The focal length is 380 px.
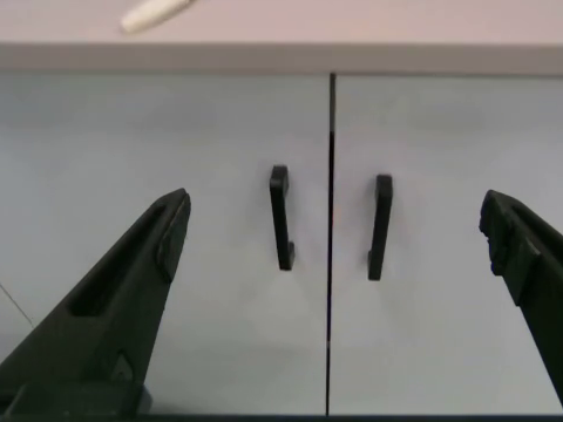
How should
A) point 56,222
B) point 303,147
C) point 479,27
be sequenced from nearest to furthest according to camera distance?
1. point 479,27
2. point 303,147
3. point 56,222

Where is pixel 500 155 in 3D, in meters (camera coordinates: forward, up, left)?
(0.267, 0.041, -0.160)

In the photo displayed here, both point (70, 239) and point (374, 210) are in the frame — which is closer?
point (374, 210)

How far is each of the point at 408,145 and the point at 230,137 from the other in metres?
0.135

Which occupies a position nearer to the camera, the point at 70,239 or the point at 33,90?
the point at 33,90

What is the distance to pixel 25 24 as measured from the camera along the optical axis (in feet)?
0.900

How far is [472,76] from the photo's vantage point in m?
0.238

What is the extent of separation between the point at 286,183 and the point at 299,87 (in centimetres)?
7.6

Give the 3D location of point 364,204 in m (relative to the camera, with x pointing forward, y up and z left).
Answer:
(0.314, 0.005, -0.069)

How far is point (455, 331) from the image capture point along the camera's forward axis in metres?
0.388

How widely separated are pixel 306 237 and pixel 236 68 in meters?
0.160

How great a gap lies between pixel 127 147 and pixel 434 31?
0.805 ft

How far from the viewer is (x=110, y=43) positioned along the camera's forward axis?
0.257 m

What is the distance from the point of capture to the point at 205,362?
1.715 feet

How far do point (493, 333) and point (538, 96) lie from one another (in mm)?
252

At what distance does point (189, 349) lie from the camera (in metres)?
0.509

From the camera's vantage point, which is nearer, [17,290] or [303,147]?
[303,147]

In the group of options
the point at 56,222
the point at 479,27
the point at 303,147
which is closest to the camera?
the point at 479,27

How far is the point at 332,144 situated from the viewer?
0.959ft

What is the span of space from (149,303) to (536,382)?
0.490 meters

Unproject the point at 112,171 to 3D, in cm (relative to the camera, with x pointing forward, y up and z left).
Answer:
(34.1, 3.4, 14.5)

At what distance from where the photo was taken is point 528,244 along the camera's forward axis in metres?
0.092

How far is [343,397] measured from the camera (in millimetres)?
508
